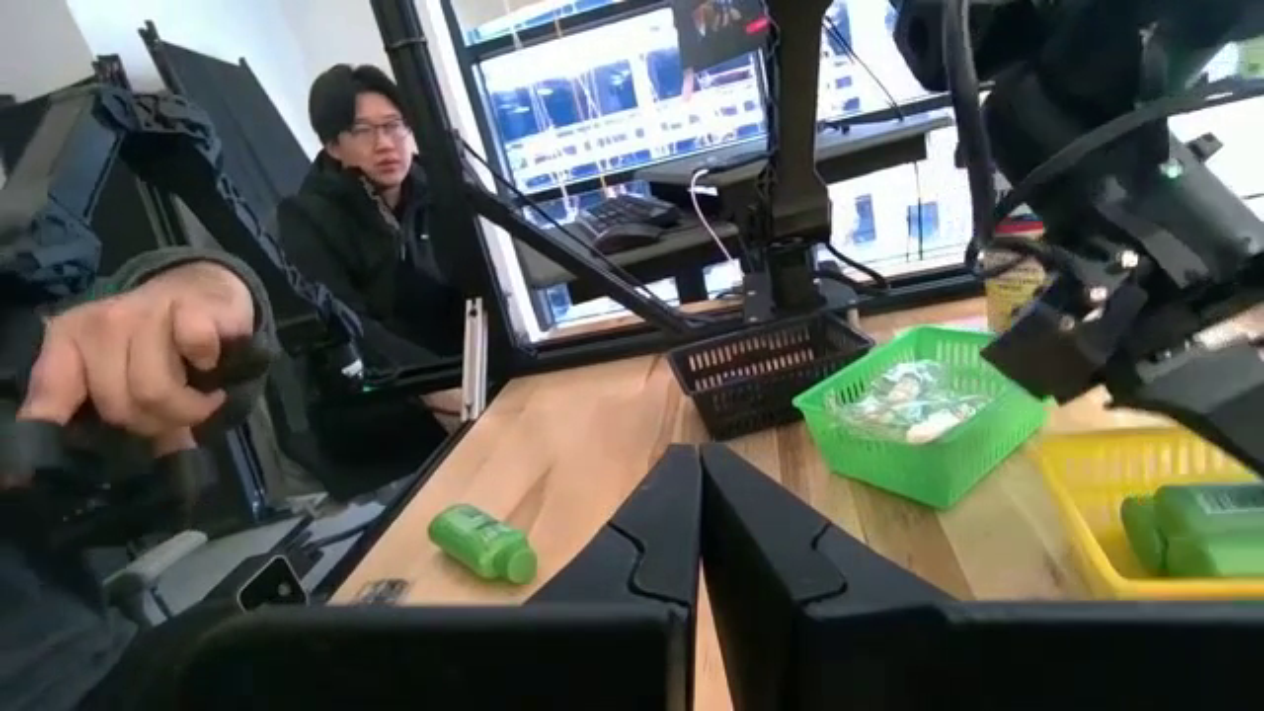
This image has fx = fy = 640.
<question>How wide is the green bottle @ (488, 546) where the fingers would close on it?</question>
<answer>about 1.3 inches</answer>
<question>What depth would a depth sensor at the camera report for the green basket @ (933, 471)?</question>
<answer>about 14.6 inches</answer>
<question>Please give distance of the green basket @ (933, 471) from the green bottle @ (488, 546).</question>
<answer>about 11.0 inches</answer>
